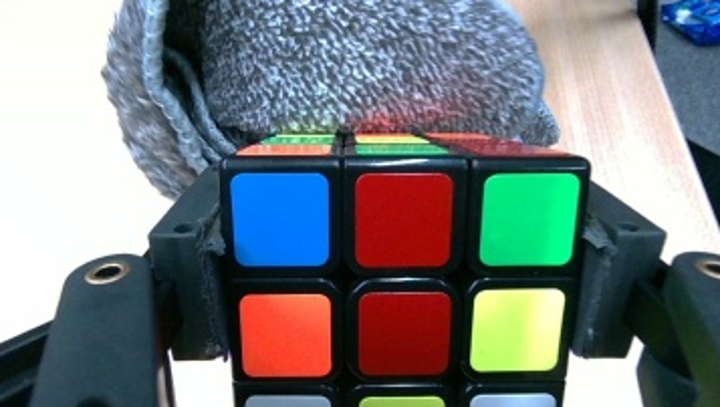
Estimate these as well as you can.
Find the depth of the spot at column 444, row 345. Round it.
8 cm

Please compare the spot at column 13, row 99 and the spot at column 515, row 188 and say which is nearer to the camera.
the spot at column 515, row 188

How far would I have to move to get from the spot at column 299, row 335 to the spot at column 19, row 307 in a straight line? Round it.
23 cm

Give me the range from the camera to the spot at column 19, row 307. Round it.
23 cm

